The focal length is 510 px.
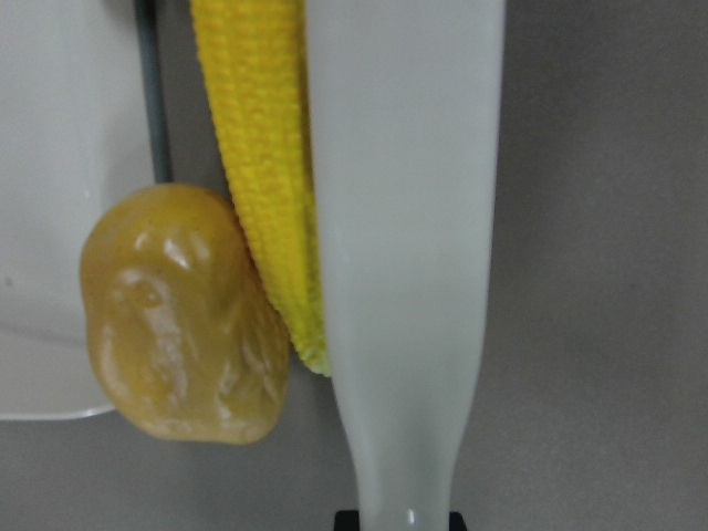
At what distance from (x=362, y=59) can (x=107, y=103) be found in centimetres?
11.8

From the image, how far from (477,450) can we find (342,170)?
144 millimetres

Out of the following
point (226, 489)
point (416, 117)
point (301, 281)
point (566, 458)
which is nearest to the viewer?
point (416, 117)

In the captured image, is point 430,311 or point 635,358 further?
point 635,358

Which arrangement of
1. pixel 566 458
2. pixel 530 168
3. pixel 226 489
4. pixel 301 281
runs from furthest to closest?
pixel 226 489, pixel 566 458, pixel 530 168, pixel 301 281

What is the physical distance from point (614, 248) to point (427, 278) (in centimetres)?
8.8

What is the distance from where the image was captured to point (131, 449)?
0.778 feet

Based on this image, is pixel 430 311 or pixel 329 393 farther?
pixel 329 393

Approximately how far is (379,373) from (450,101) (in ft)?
0.209

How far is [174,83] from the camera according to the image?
17.5 centimetres

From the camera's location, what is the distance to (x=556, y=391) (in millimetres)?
192

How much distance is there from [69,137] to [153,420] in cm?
10.7

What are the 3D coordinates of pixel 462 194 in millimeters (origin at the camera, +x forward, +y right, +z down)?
(113, 24, -15)

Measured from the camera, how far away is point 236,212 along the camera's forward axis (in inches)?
5.63

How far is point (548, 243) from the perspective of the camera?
0.568ft

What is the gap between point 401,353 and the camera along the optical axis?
0.121 metres

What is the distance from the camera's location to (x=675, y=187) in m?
0.161

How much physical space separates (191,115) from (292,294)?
80mm

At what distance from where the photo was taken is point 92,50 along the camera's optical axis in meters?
0.175

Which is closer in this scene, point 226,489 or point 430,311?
point 430,311

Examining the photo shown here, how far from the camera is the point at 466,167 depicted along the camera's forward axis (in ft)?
0.367

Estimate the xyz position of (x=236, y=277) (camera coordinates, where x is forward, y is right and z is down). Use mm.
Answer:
(154, -36, 4)

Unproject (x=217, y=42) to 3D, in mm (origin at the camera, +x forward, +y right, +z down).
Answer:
(116, -31, -50)
